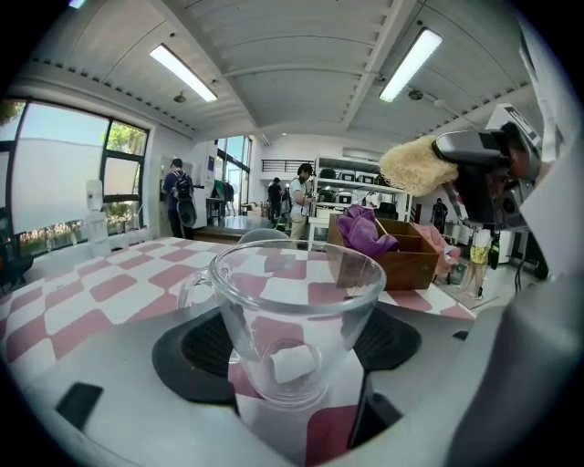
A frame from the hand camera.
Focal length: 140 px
The distance of the purple cloth at (362, 233) from the wooden box at (406, 261) is about 0.3 ft.
The distance of point (250, 182) from point (374, 202) is about 20.3 ft.
The distance of point (328, 211) from point (172, 233) is about 10.3 ft.
